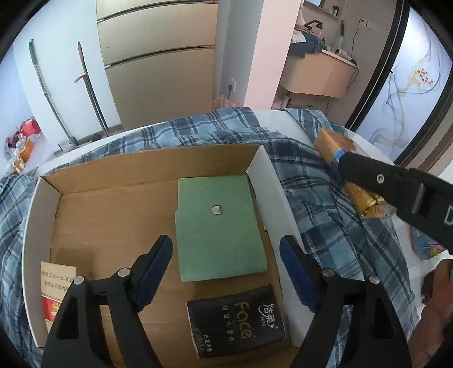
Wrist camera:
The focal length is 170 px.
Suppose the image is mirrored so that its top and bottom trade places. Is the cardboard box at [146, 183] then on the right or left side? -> left
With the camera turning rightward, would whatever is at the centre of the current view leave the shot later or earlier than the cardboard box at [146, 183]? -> later
